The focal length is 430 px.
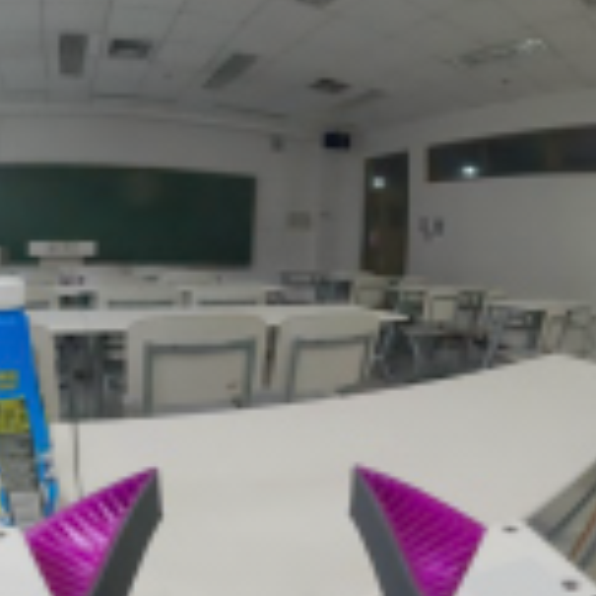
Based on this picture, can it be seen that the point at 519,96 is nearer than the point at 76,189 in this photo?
Yes

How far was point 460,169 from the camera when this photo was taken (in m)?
5.360

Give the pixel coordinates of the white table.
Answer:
(347, 455)

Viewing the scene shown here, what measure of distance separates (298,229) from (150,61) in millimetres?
3934

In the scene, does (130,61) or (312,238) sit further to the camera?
(312,238)

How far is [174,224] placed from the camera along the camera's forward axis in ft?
20.217

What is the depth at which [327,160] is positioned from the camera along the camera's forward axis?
7.433 meters

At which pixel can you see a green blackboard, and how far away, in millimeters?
(100,209), 5578 millimeters

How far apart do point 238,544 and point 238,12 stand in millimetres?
3815

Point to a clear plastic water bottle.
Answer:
(17, 401)

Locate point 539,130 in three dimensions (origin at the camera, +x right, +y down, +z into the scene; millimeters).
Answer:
(2903, -1984, 4236)

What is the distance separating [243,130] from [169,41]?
3065 millimetres

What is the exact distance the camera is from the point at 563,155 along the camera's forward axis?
3979 millimetres

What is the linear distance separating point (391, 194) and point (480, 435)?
6320 mm

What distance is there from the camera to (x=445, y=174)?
558.9 cm

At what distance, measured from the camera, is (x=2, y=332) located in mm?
254

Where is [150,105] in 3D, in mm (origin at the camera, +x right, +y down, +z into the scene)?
(-2098, -2846, 5618)

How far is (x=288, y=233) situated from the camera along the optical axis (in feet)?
23.681

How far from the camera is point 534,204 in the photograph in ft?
14.514

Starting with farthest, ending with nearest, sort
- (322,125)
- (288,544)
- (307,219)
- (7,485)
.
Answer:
(307,219) > (322,125) > (288,544) > (7,485)
